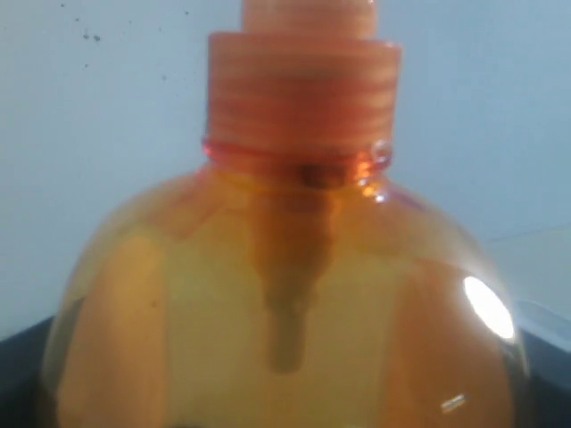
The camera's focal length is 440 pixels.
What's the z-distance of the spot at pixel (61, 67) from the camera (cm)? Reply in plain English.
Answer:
The camera sees the spot at pixel (61, 67) at a depth of 40.9 cm.
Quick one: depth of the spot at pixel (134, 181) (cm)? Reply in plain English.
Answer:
The distance between the lens and the spot at pixel (134, 181) is 47.5 cm.
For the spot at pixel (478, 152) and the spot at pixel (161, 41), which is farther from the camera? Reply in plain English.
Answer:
Comparing the spot at pixel (161, 41) and the spot at pixel (478, 152), the more distant object is the spot at pixel (478, 152).
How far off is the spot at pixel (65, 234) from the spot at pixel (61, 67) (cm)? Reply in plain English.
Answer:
Taking depth into account, the spot at pixel (61, 67) and the spot at pixel (65, 234) are 17.4 cm apart.
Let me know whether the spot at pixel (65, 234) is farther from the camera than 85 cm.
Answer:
No
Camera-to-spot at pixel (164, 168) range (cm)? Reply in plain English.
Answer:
Seen from the camera, the spot at pixel (164, 168) lies at a depth of 48.3 cm.
